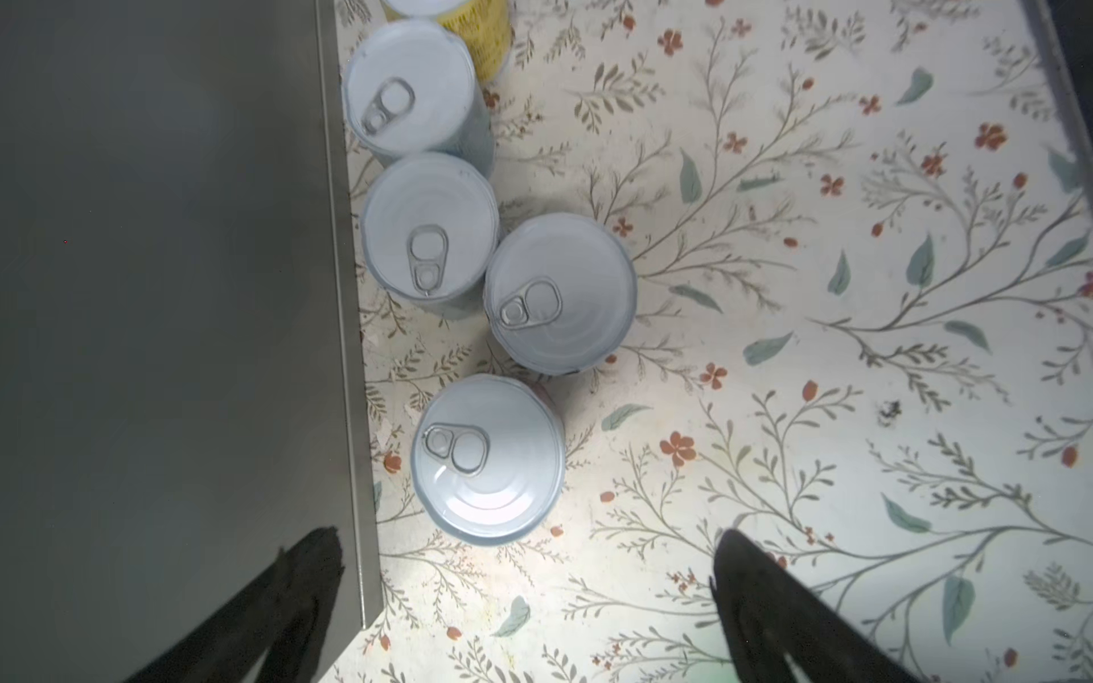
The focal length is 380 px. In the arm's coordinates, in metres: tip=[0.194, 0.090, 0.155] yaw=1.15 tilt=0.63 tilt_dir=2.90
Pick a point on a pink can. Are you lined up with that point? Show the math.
Pink can: pixel (488, 456)
Spot straight below the gripper: (546, 478)
Offset right in the picture ~ -0.027 m
Offset up in the picture ~ 0.009 m
Picture right, in the arm's axes = (cos(yaw), sin(yaw)) = (cos(1.15), sin(1.15)) = (0.408, 0.913)
Picture up, in the arm's axes = (-sin(yaw), cos(yaw)) = (-0.913, 0.408)
Move = offset right * picture right + offset up * picture up = -0.027 * (0.408, 0.913) + 0.009 * (-0.913, 0.408) = (-0.019, -0.021) m
New position = tip + move = (0.194, 0.090) + (-0.019, -0.021) = (0.175, 0.069) m
Distance to move = sqrt((-0.019)**2 + (-0.021)**2) = 0.028 m
Lined up (within 0.02 m)? 0.028 >= 0.02, so no
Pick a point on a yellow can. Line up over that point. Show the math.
Yellow can: pixel (467, 29)
Spot straight below the gripper: (546, 478)
Offset right in the picture ~ -0.042 m
Offset up in the picture ~ 0.235 m
Picture right, in the arm's axes = (cos(yaw), sin(yaw)) = (cos(1.15), sin(1.15)) = (0.408, 0.913)
Picture up, in the arm's axes = (-sin(yaw), cos(yaw)) = (-0.913, 0.408)
Move = offset right * picture right + offset up * picture up = -0.042 * (0.408, 0.913) + 0.235 * (-0.913, 0.408) = (-0.232, 0.058) m
New position = tip + move = (0.194, 0.090) + (-0.232, 0.058) = (-0.038, 0.148) m
Distance to move = sqrt((-0.232)**2 + 0.058**2) = 0.239 m
Already lined up (within 0.02 m)? 0.239 >= 0.02, so no
